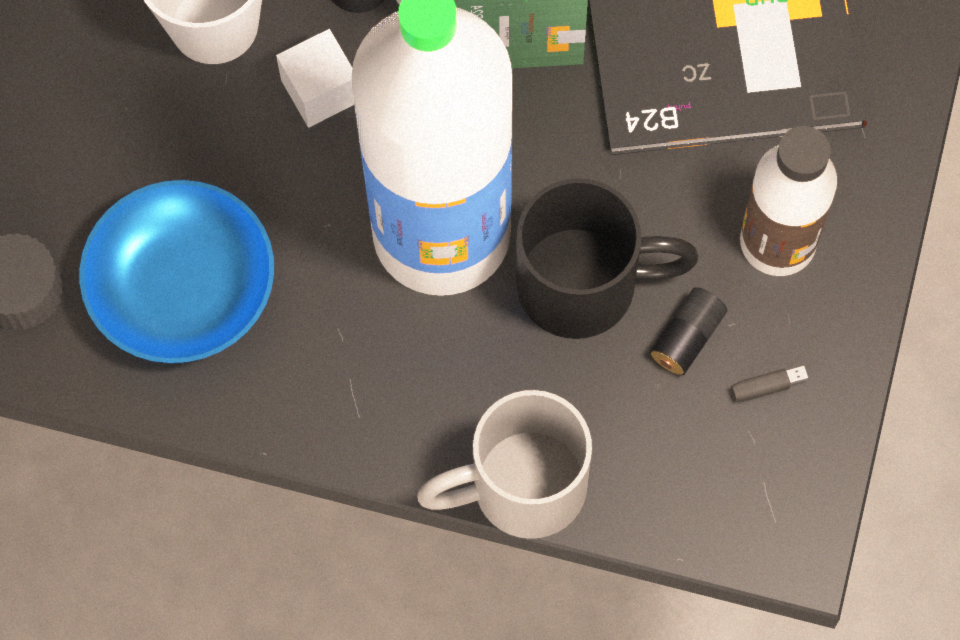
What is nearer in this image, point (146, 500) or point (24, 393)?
point (24, 393)

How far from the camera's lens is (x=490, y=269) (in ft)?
5.139

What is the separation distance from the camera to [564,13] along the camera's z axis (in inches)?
61.11

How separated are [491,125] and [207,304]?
29.1cm

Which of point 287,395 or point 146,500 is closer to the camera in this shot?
point 287,395

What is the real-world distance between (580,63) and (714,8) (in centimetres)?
9.4

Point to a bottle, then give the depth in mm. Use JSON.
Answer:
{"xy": [436, 145], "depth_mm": 1352}

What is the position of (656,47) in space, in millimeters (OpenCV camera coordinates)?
(114, -176, 1616)

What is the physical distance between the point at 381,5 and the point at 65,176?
235 mm

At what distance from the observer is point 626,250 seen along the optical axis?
1.559 metres

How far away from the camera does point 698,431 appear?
1.542m

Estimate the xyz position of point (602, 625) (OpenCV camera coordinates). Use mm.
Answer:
(110, 274, 2238)

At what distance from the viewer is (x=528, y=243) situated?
1.558 meters

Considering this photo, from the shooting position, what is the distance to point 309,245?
158.5 cm

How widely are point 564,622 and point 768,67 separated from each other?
2.533 feet

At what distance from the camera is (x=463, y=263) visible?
5.007 ft

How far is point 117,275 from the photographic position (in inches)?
61.89

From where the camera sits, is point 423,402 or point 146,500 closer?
point 423,402
